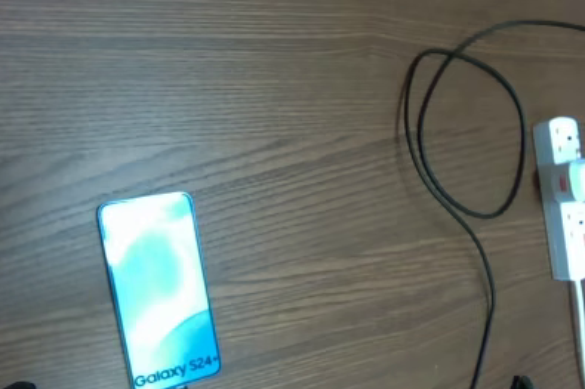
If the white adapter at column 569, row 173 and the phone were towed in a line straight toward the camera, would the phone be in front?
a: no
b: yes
b

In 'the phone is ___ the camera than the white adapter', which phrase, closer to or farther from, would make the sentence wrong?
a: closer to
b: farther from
b

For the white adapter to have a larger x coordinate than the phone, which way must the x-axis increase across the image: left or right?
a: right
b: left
a

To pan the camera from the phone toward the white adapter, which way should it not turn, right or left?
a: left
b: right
a

